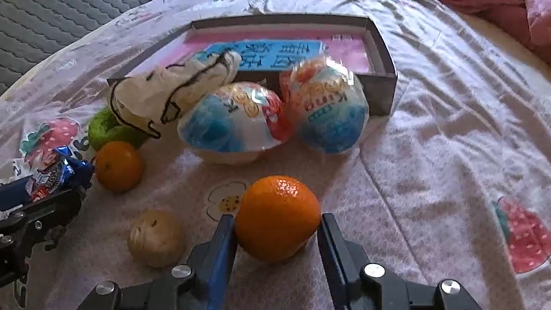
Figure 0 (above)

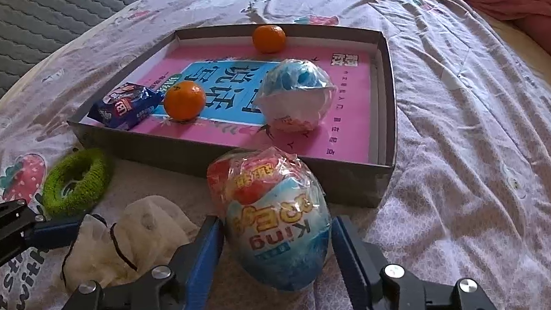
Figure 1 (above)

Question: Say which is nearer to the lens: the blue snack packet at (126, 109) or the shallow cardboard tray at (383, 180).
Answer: shallow cardboard tray

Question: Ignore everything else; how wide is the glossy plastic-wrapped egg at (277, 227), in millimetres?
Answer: 47

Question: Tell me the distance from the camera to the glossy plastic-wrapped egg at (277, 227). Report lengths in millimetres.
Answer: 103

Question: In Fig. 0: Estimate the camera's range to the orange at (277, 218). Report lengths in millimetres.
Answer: 99

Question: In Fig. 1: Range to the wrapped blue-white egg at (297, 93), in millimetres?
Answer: 154

